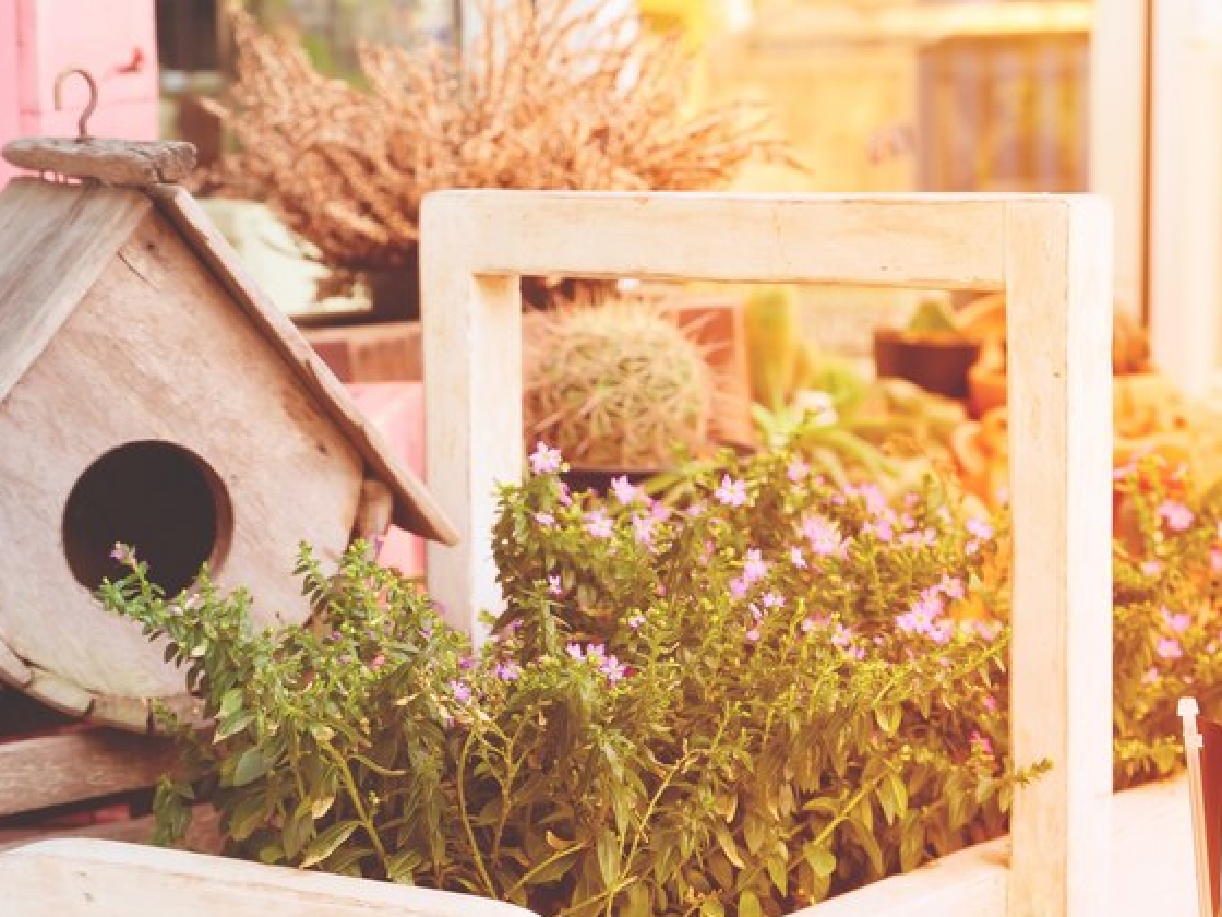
pixel 784,245 z-depth (feet):
4.7
the flowering plant at 620,708 camera range (feet):
4.4
the terracotta pot at 926,361 z-depth (feet):
7.4
